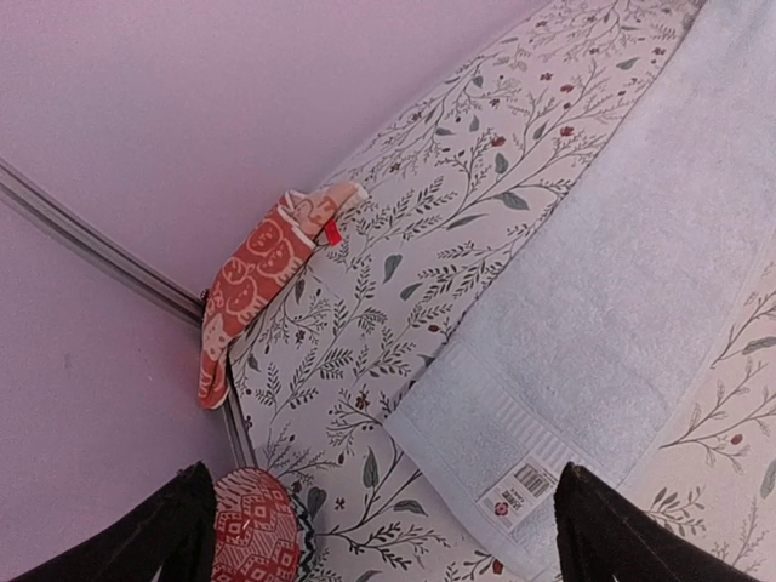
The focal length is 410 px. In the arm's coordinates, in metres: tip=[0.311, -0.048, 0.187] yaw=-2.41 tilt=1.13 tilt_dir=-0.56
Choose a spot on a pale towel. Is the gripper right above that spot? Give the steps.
Pale towel: pixel (575, 358)
Going straight down, the gripper lands at: (531, 510)
Offset right in the picture ~ 0.044 m
Offset up in the picture ~ 0.096 m
Picture right, in the arm's axes = (cos(yaw), sin(yaw)) = (cos(-2.41), sin(-2.41)) = (-0.744, -0.668)
Picture up, in the arm's axes = (-sin(yaw), cos(yaw)) = (0.668, -0.744)
Move = offset right * picture right + offset up * picture up = 0.044 * (-0.744, -0.668) + 0.096 * (0.668, -0.744) = (0.031, -0.101) m
New position = tip + move = (0.311, -0.048) + (0.031, -0.101) = (0.342, -0.149) m
Length of the move = sqrt(0.031**2 + (-0.101)**2) = 0.106 m
Lined up (within 0.02 m)? 0.106 >= 0.02, so no
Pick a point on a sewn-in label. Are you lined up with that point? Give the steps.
Sewn-in label: pixel (529, 484)
Going straight down, the gripper lands at: (531, 510)
Offset right in the picture ~ 0.000 m
Offset up in the picture ~ 0.018 m
Picture right, in the arm's axes = (cos(yaw), sin(yaw)) = (cos(-2.41), sin(-2.41)) = (-0.744, -0.668)
Picture up, in the arm's axes = (-sin(yaw), cos(yaw)) = (0.668, -0.744)
Move = offset right * picture right + offset up * picture up = 0.000 * (-0.744, -0.668) + 0.018 * (0.668, -0.744) = (0.012, -0.013) m
New position = tip + move = (0.311, -0.048) + (0.012, -0.013) = (0.323, -0.061) m
Length of the move = sqrt(0.012**2 + (-0.013)**2) = 0.018 m
Lined up (within 0.02 m)? 0.018 < 0.02, so yes
